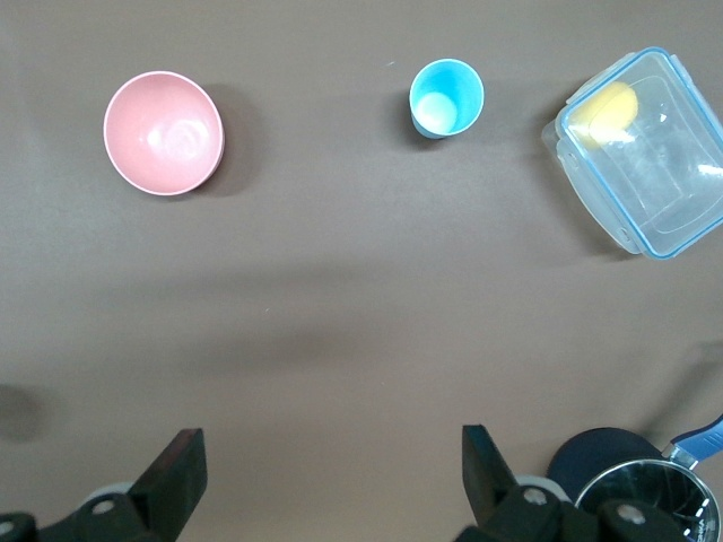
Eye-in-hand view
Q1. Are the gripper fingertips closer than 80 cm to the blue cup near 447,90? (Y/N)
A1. Y

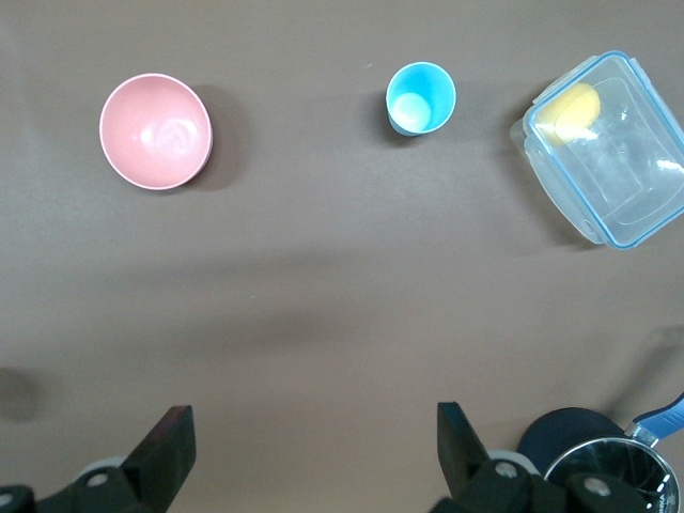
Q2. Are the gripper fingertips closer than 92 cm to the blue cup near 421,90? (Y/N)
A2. Y

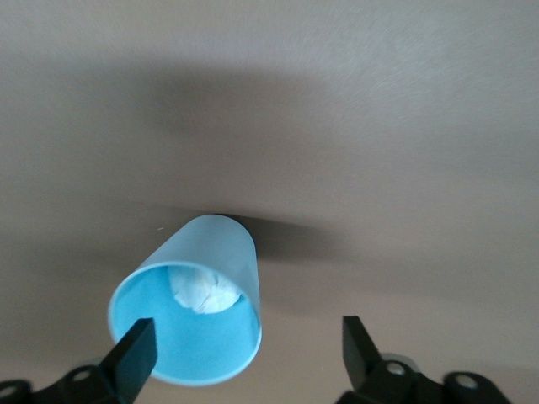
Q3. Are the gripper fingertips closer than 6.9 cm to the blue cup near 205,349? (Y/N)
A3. Y

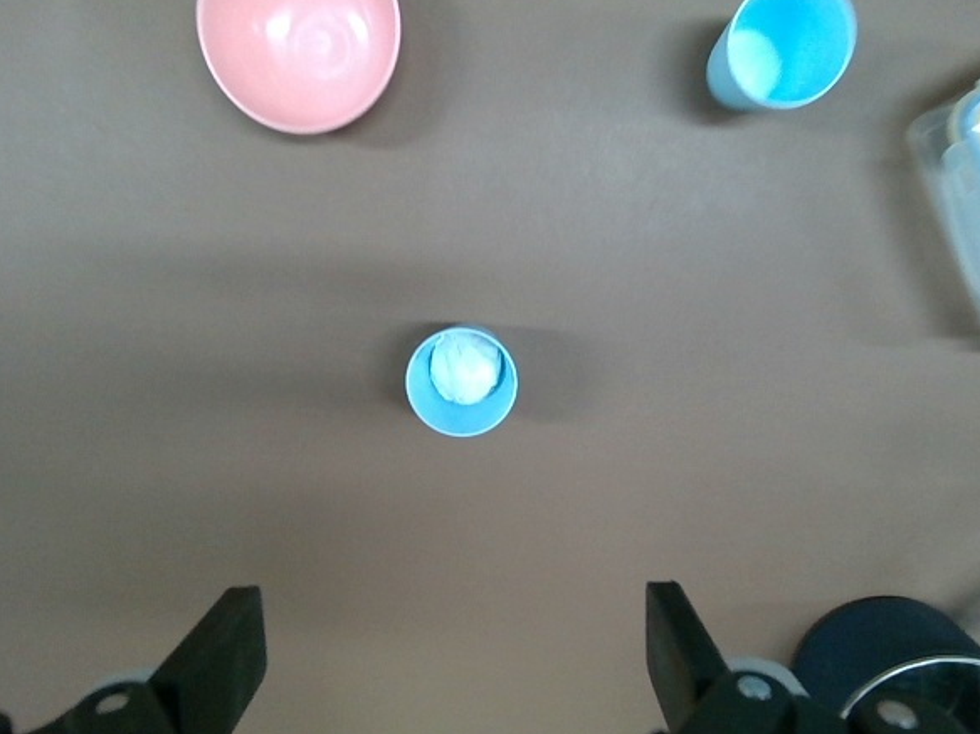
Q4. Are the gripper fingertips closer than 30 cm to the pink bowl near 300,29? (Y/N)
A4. N

